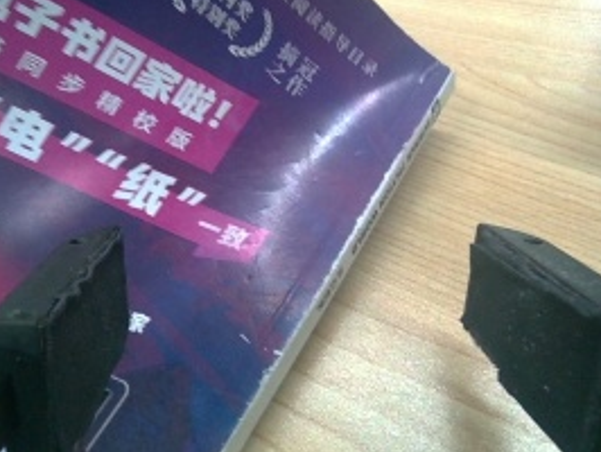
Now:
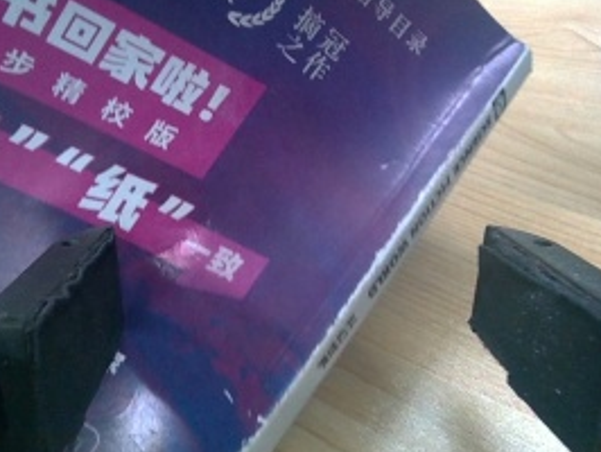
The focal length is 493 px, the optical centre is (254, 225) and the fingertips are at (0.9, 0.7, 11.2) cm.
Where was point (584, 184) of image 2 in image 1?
[556, 132]
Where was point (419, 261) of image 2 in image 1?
[393, 216]
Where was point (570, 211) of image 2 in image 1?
[544, 160]
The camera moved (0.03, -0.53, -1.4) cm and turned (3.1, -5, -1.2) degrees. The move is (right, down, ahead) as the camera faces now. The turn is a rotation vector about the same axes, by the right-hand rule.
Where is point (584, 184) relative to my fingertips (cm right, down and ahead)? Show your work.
Match in image 1: (556, 132)
Lens distortion: small
With the camera's turn undone = (556, 132) rotated by (-3.1, 5, 1.2) degrees = (617, 162)
Shift in x = 617 - 584 = 33 px
Pixels from centre = 617 - 254 = 363 px
Depth = (focal length * move right - pixels from centre * move ahead) / shift = (493 * 0.03 - 363 * (-1.4)) / 33 = (14.79 - (-508.2)) / 33 = 522.99 / 33 = 15.8 cm
Right of the camera = (x - centre x) * depth / focal length = (584 - 254) * 15.8 / 493 = 10.6 cm
Down from the camera = (y - centre y) * depth / focal length = (184 - 225) * 15.8 / 493 = -1.3 cm
From the fingertips = (right, down, depth) - fingertips = (10.6, -1.3, 15.8) - (0.9, 0.7, 11.2) = (9.7, -2.0, 4.6) cm
Would closing now pinch that exact spot? no
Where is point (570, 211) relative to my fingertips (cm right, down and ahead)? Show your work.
Match in image 1: (544, 160)
Lens distortion: small
With the camera's turn undone = (544, 160) rotated by (-3.1, 5, 1.2) degrees = (604, 191)
Shift in x = 604 - 570 = 34 px
Pixels from centre = 604 - 254 = 350 px
Depth = (focal length * move right - pixels from centre * move ahead) / shift = (493 * 0.03 - 350 * (-1.4)) / 34 = (14.79 - (-490)) / 34 = 504.79 / 34 = 14.8 cm
Right of the camera = (x - centre x) * depth / focal length = (570 - 254) * 14.8 / 493 = 9.5 cm
Down from the camera = (y - centre y) * depth / focal length = (211 - 225) * 14.8 / 493 = -0.4 cm
From the fingertips = (right, down, depth) - fingertips = (9.5, -0.4, 14.8) - (0.9, 0.7, 11.2) = (8.6, -1.1, 3.6) cm
Would closing now pinch that exact spot? no
